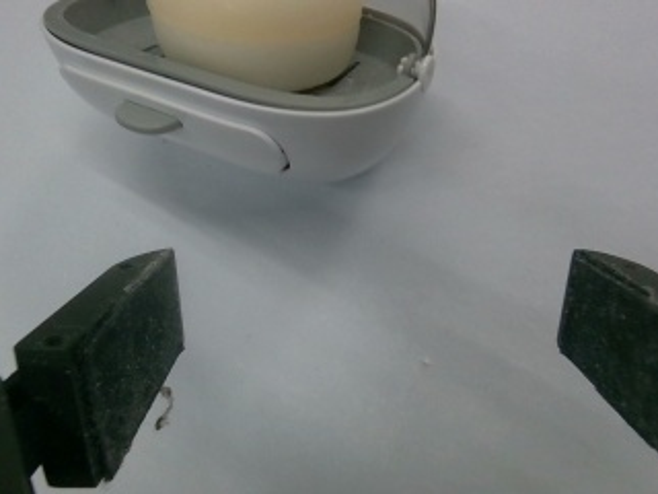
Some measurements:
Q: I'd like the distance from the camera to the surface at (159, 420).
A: About 6.0 in.
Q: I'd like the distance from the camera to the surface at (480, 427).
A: About 5.4 in.
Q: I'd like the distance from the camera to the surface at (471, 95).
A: About 6.9 in.
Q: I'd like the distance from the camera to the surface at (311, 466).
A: About 5.6 in.
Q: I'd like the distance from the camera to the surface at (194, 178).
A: About 7.2 in.
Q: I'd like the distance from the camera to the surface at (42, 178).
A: About 7.8 in.
